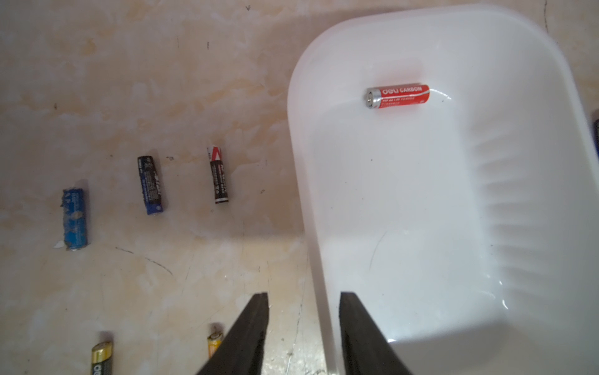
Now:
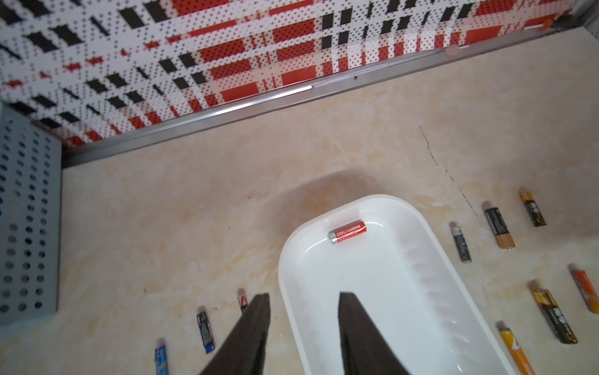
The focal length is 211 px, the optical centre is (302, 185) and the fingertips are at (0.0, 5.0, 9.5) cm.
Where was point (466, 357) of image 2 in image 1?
[521, 292]
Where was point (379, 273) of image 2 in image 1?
[428, 165]
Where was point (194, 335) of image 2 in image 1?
[132, 188]
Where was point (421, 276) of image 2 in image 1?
[491, 181]
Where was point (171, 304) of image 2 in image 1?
[99, 136]
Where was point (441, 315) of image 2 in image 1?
[500, 237]
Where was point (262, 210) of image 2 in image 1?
[266, 34]
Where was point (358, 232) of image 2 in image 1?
[414, 99]
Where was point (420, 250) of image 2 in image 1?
[508, 142]
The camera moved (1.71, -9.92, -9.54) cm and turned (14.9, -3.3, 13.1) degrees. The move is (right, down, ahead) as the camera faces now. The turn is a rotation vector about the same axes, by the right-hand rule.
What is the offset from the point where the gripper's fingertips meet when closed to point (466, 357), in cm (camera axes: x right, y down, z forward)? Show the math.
In image 1: (521, 292)
Lens distortion: small
Corrected for the turn = (521, 292) rotated by (-14.9, 3.3, -13.1) degrees = (618, 312)
Parallax in x = 618 − 466 = 152 px
Pixels from centre = 618 − 302 = 316 px
Depth = (focal length × move right − pixels from centre × move ahead) ÷ parallax = (211 × 1.71 − 316 × (-9.54)) ÷ 152 = (360.81 − (-3014.64)) ÷ 152 = 3375.45 ÷ 152 = 22.2 cm
Right of the camera ≈ 17.3 cm
Down from the camera ≈ 17.0 cm
From the fingertips = (right, down, depth) − fingertips = (17.3, 17.0, 22.2) − (0.0, 5.0, 9.5) = (17.3, 12.0, 12.7) cm
Would the fingertips close on that exact spot? no
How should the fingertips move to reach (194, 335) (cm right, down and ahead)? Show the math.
In image 1: (132, 188)
Lens distortion: small, but non-square pixels can throw off triangulation
Estimated depth ≈ 26.0 cm
Right of the camera ≈ -13.3 cm
Down from the camera ≈ 17.4 cm
From the fingertips = (right, down, depth) − fingertips = (-13.3, 17.4, 26.0) − (0.0, 5.0, 9.5) = (-13.3, 12.4, 16.5) cm
Would the fingertips close on that exact spot? no
